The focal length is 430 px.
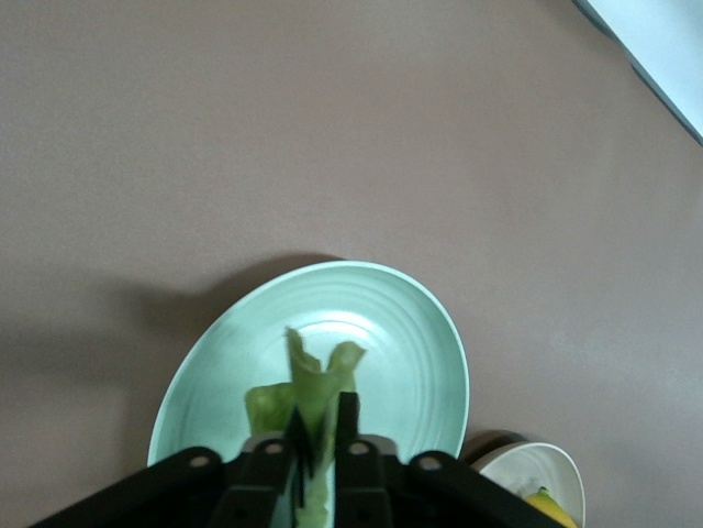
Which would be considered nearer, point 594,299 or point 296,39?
point 296,39

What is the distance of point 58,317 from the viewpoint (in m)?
0.190

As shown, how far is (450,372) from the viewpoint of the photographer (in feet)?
1.023

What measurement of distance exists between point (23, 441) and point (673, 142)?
0.619 m

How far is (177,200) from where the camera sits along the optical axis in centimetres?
21.2

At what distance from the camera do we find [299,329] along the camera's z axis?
0.822ft

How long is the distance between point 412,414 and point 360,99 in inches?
8.45

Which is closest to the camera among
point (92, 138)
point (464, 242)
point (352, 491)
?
point (352, 491)

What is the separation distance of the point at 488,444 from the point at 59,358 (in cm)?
31.7

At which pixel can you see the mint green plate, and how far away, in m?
(385,330), 0.283 m

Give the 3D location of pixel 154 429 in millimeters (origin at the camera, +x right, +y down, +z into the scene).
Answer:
(-97, 78, 204)

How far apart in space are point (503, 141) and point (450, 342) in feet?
0.536

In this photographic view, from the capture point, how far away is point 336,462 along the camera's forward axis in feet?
0.374

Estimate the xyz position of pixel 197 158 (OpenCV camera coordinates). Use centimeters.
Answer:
(-8.0, -5.6, 21.5)

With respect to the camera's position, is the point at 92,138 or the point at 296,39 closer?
the point at 92,138

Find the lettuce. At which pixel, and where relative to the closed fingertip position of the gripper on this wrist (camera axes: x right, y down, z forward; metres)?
(313, 378), offset (-0.003, -0.026, -0.026)

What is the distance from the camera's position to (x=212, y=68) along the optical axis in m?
0.216

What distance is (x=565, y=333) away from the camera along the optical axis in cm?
40.1

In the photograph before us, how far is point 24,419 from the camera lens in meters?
0.187
